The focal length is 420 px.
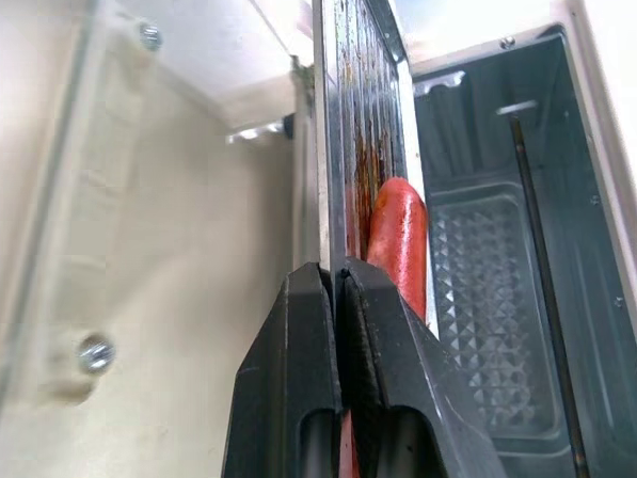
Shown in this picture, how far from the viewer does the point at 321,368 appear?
2.43 inches

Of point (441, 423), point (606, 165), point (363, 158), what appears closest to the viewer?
point (441, 423)

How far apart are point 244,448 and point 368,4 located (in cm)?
18.0

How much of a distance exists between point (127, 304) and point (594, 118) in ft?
0.777

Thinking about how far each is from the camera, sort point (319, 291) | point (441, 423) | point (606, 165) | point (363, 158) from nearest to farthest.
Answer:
point (441, 423) → point (319, 291) → point (363, 158) → point (606, 165)

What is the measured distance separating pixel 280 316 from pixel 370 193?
0.269 feet

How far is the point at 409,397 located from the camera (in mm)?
58

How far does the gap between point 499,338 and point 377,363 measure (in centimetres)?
34.7

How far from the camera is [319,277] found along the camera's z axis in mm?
83

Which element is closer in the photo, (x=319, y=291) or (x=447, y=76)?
(x=319, y=291)

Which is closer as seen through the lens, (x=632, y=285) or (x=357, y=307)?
(x=357, y=307)

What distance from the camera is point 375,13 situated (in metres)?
0.187

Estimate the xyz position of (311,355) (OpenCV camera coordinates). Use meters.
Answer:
(-0.001, 0.018, 0.064)

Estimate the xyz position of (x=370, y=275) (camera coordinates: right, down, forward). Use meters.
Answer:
(0.010, 0.007, 0.082)

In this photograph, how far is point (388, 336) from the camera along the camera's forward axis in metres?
0.066

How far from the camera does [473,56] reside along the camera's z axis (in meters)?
0.266

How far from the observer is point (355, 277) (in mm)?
81

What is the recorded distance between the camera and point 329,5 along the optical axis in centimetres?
10.8

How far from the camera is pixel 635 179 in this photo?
0.198 metres

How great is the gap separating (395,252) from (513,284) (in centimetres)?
29.9

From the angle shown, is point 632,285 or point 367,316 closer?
point 367,316

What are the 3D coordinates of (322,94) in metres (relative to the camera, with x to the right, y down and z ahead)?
(0.001, -0.034, 0.098)

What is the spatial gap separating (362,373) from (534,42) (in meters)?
0.255
